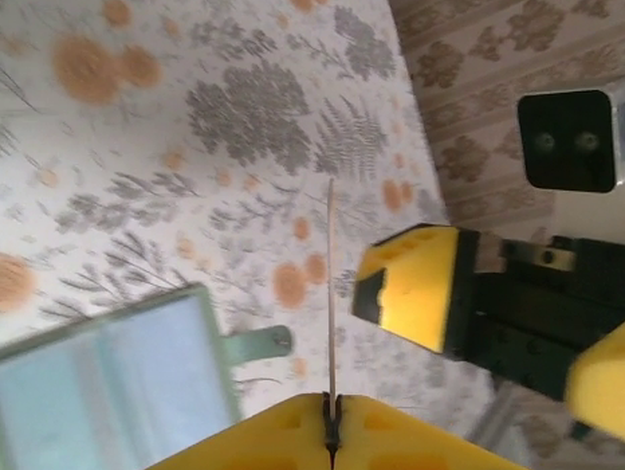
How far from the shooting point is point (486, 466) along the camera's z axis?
6.5cm

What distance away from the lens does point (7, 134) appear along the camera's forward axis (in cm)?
28.4

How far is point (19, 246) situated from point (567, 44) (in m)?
0.650

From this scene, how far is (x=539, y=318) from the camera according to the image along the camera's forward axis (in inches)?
8.70

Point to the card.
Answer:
[331,297]

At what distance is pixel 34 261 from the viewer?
283 millimetres

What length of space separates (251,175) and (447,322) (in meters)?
0.238

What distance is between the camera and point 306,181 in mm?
484

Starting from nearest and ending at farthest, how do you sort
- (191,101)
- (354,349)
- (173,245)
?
(173,245)
(191,101)
(354,349)

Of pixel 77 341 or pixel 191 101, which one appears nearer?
pixel 77 341

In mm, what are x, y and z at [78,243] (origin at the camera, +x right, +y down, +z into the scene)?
(-136, 5, 304)

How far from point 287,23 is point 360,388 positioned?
357 mm

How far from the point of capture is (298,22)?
0.525m

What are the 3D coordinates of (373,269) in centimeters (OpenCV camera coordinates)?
(2.5, 1.4, 21.2)

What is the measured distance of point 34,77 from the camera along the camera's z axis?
0.302 metres

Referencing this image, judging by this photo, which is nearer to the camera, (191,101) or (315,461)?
(315,461)

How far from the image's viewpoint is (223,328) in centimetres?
37.6

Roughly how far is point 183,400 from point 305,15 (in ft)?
1.300
